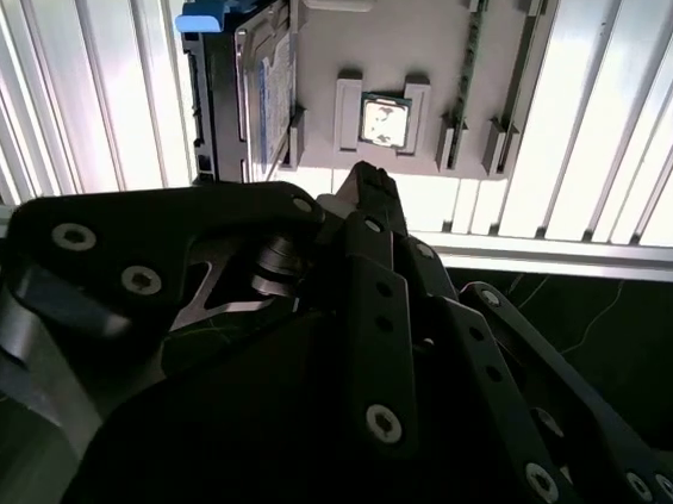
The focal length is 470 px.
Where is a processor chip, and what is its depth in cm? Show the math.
Location: (385, 114)
Opposite edges: (382, 146), (387, 97)
Size in the image = √((387 − 382)² + (146 − 97)²) = 49 px
True size ≈ 3.5 cm
Depth = focal length × true size ÷ size in the image = 470 × 3.5 ÷ 49 = 33.6 cm
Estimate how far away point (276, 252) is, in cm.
11.1
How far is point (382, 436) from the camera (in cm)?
6.4
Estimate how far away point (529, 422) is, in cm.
7.7
